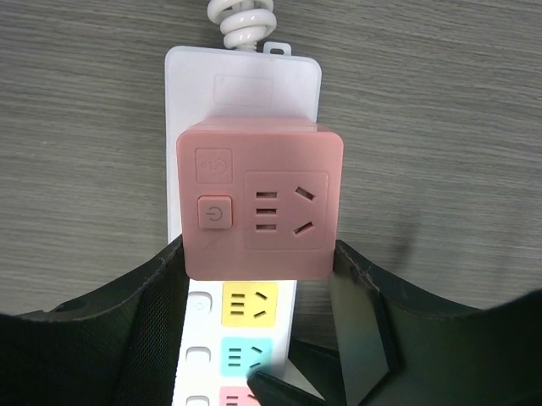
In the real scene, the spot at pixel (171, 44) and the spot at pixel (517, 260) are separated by 29.4 centimeters, point to point.
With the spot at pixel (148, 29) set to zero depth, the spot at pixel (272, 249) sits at -7.2 centimeters.
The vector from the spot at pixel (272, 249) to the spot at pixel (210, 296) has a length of 9.3 centimeters.
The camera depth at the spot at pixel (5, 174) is 21.6 centimeters.
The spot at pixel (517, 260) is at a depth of 25.5 centimeters.
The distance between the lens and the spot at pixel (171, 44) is 20.2 centimeters.
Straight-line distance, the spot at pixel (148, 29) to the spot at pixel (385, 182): 18.2 centimeters.
